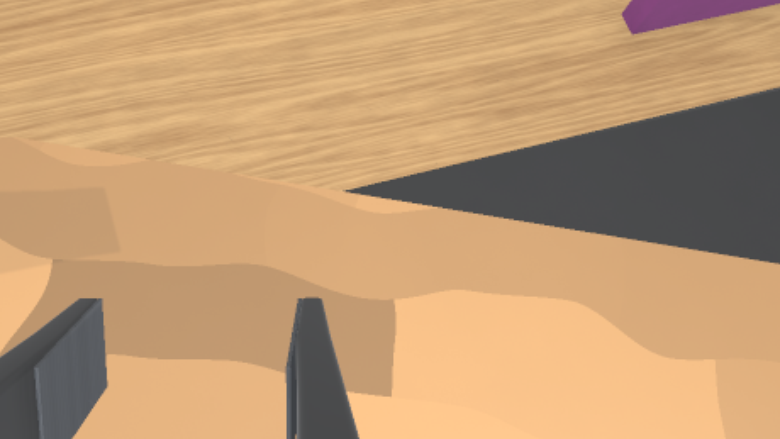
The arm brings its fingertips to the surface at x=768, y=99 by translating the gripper 21.4 cm right, 3.4 cm up and 16.6 cm forward.
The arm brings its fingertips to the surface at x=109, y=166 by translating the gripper 6.0 cm left, 1.2 cm up and 12.7 cm forward.
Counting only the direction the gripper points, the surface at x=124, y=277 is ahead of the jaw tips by 10.4 cm.
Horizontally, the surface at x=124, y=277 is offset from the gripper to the left.
